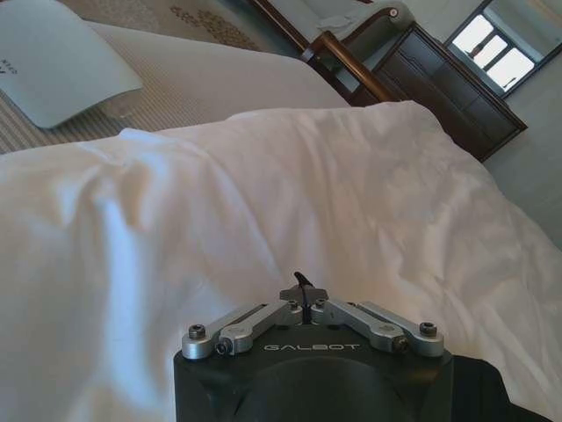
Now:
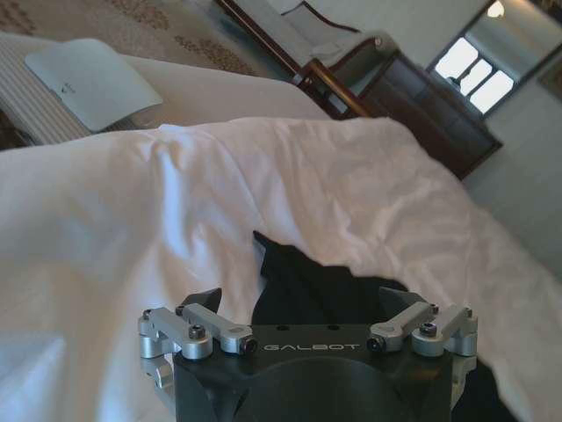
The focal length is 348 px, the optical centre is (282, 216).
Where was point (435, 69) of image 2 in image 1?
[453, 43]
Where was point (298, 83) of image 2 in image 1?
[307, 60]
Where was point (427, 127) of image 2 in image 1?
[444, 108]
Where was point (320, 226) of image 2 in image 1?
[365, 274]
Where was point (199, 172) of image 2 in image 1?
[179, 226]
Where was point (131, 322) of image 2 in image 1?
out of view
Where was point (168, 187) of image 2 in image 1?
[115, 267]
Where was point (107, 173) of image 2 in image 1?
out of view
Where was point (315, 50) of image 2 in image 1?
[324, 23]
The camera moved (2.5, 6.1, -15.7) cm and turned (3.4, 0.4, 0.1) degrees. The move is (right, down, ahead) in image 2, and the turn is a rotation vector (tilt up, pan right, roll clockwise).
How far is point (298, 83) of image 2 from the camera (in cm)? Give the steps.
In image 1: (307, 60)
Lens distortion: small
Corrected for the turn = (307, 60) rotated by (-3.4, -0.4, -0.1) degrees = (304, 84)
Shift in x = 304 - 298 = 6 px, too small to triangulate
Depth by eye: about 175.1 cm
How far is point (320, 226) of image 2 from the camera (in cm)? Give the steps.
In image 1: (365, 274)
Lens distortion: small
Corrected for the turn = (365, 274) rotated by (-3.4, -0.4, -0.1) degrees = (364, 295)
Shift in y = 295 - 226 = 69 px
Pixels from centre = 295 - 216 = 79 px
Depth = (focal length * move down - pixels from centre * move ahead) / shift = (348 * 6.1 - 79 * (-15.7)) / 69 = (2122.8 - (-1240.3)) / 69 = 3363.1 / 69 = 48.7 cm
